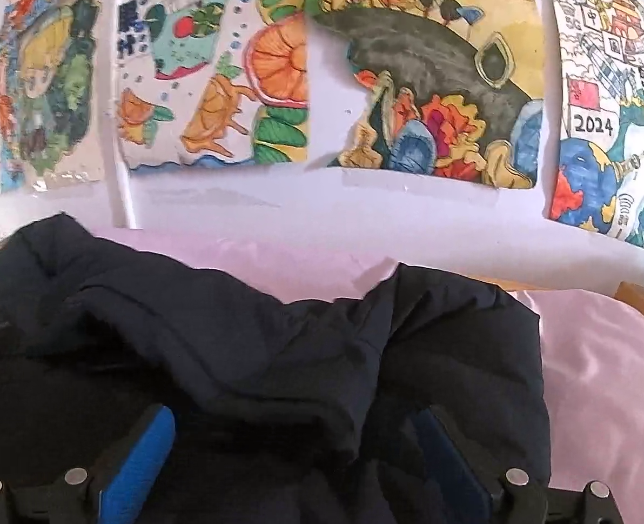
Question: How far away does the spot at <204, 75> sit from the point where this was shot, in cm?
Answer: 31.6 cm

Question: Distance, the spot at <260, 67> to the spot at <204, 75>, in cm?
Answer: 6.7 cm

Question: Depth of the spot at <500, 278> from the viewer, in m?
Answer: 0.345 m

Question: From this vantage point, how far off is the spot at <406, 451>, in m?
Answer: 0.117 m

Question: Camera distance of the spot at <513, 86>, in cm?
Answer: 26.4 cm

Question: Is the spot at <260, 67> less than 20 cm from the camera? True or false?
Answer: false

